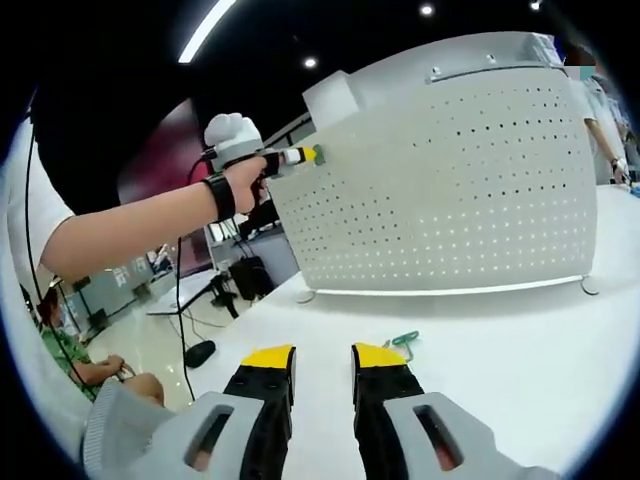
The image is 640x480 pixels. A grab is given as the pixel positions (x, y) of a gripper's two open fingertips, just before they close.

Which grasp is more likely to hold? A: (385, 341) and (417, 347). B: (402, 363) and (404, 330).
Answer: B

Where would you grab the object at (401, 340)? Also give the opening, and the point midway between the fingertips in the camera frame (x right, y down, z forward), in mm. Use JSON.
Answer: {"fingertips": [[397, 357], [412, 329]], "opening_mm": 62, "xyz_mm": [128, 148, 287]}

